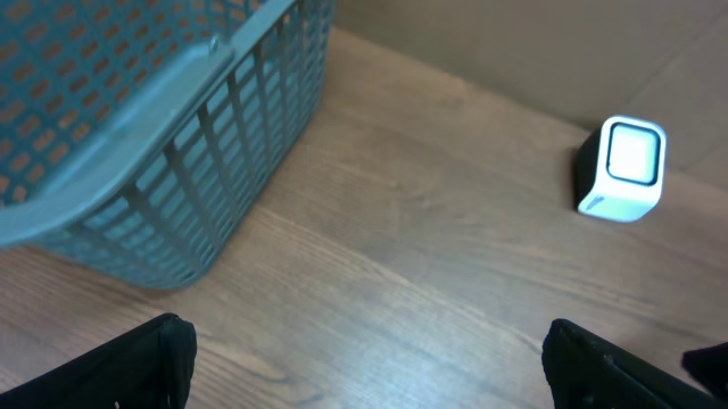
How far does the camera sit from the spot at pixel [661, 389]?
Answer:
6.1 centimetres
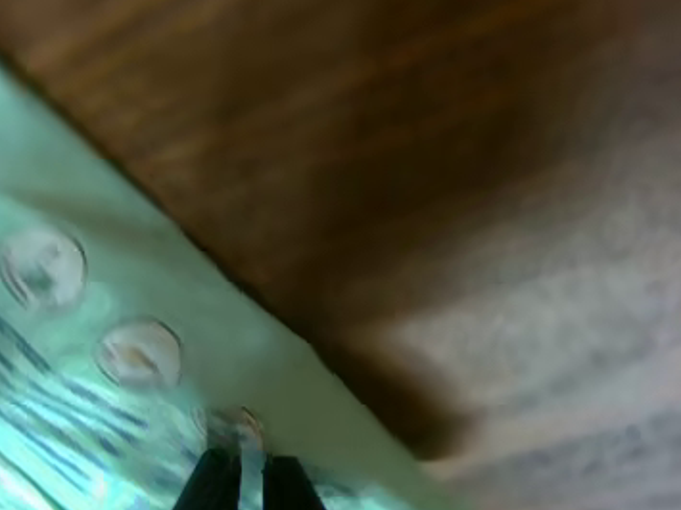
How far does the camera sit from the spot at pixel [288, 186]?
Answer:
9.4 centimetres
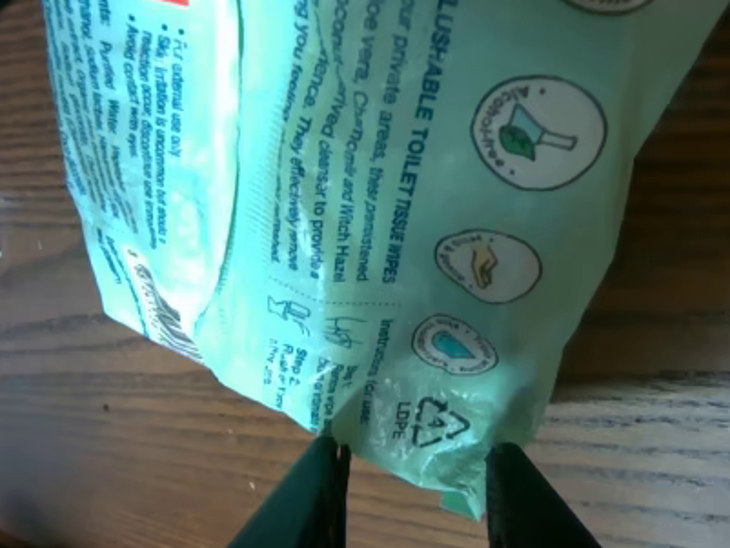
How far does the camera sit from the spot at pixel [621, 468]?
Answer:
10.1 centimetres
